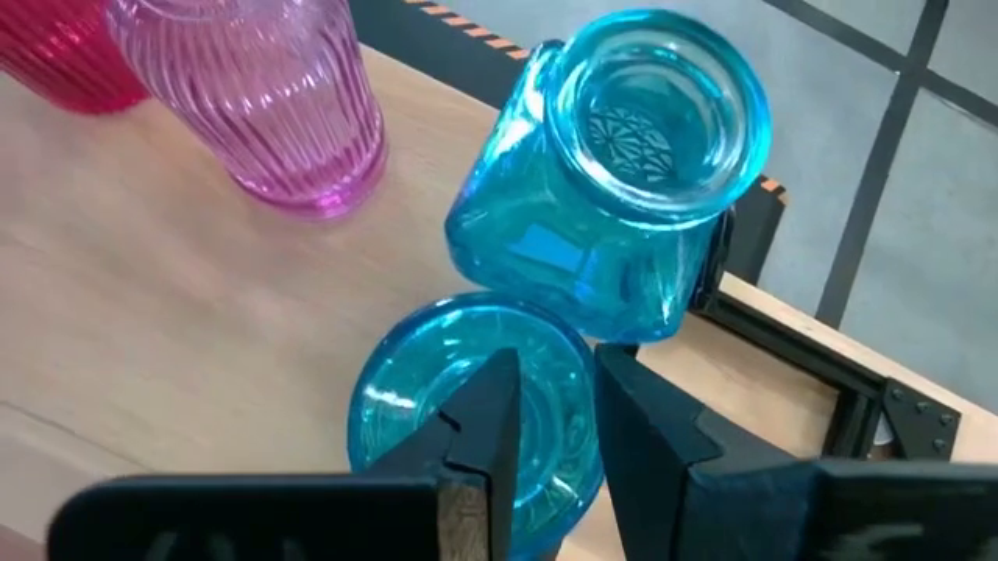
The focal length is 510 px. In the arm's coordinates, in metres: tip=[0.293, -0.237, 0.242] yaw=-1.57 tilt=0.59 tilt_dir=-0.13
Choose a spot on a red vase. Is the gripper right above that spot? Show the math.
Red vase: pixel (60, 55)
Spot straight below the gripper: (543, 370)
Offset right in the image ≈ -0.166 m
Offset up in the image ≈ 0.112 m
Image right, in the arm's axes = (cos(yaw), sin(yaw)) = (cos(-1.57), sin(-1.57)) = (0.001, -1.000)
Image up, in the arm's axes = (-sin(yaw), cos(yaw)) = (1.000, 0.001)
Move = offset right × image right + offset up × image up = -0.166 × (0.001, -1.000) + 0.112 × (1.000, 0.001) = (0.112, 0.166) m
New position = tip + move = (0.293, -0.237) + (0.112, 0.166) = (0.405, -0.071) m
Distance to move = √(0.112² + 0.166²) = 0.200 m
Lined up (within 0.02 m)? 0.200 ≥ 0.02, so no
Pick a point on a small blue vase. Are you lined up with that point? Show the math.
Small blue vase: pixel (445, 340)
Spot straight below the gripper: (543, 370)
Offset right in the image ≈ -0.025 m
Offset up in the image ≈ 0.008 m
Image right, in the arm's axes = (cos(yaw), sin(yaw)) = (cos(-1.57), sin(-1.57)) = (0.001, -1.000)
Image up, in the arm's axes = (-sin(yaw), cos(yaw)) = (1.000, 0.001)
Move = offset right × image right + offset up × image up = -0.025 × (0.001, -1.000) + 0.008 × (1.000, 0.001) = (0.008, 0.025) m
New position = tip + move = (0.293, -0.237) + (0.008, 0.025) = (0.301, -0.212) m
Distance to move = √(0.008² + 0.025²) = 0.026 m
Lined up (within 0.02 m)? 0.026 ≥ 0.02, so no
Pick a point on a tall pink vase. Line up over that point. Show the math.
Tall pink vase: pixel (247, 63)
Spot straight below the gripper: (543, 370)
Offset right in the image ≈ -0.078 m
Offset up in the image ≈ 0.078 m
Image right, in the arm's axes = (cos(yaw), sin(yaw)) = (cos(-1.57), sin(-1.57)) = (0.001, -1.000)
Image up, in the arm's axes = (-sin(yaw), cos(yaw)) = (1.000, 0.001)
Move = offset right × image right + offset up × image up = -0.078 × (0.001, -1.000) + 0.078 × (1.000, 0.001) = (0.078, 0.078) m
New position = tip + move = (0.293, -0.237) + (0.078, 0.078) = (0.371, -0.159) m
Distance to move = √(0.078² + 0.078²) = 0.110 m
Already lined up (within 0.02 m)? 0.110 ≥ 0.02, so no
